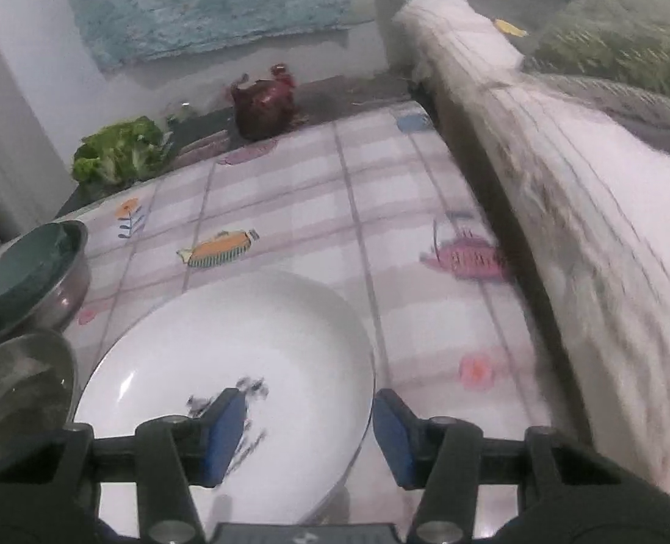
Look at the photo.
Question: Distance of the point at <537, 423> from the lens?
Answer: 0.218m or so.

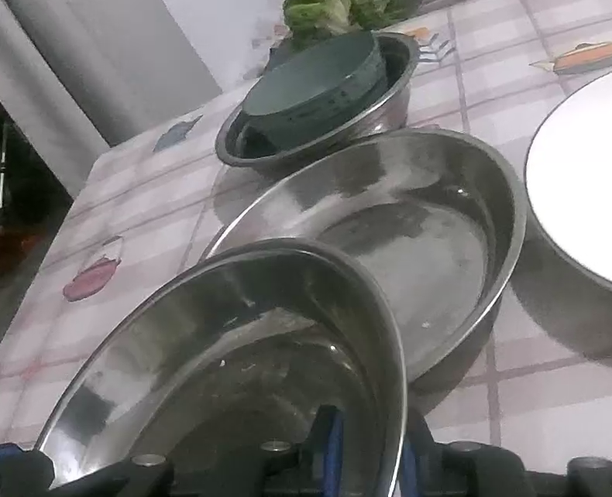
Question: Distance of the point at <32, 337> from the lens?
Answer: 0.496m or so.

